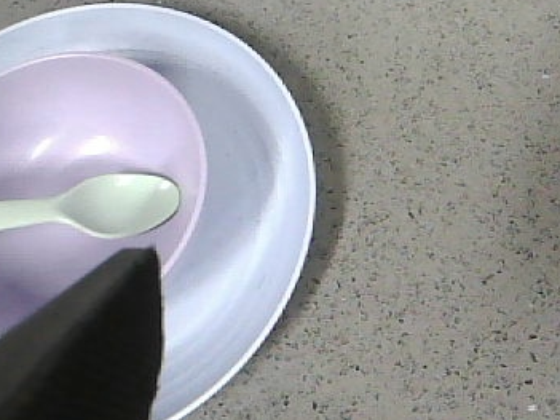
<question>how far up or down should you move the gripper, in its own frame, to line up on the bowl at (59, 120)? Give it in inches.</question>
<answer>3.2 inches down.</answer>
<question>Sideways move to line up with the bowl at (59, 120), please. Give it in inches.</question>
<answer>6.8 inches to the left.</answer>
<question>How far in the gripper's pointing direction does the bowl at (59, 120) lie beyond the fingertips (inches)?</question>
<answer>Around 11.2 inches.</answer>
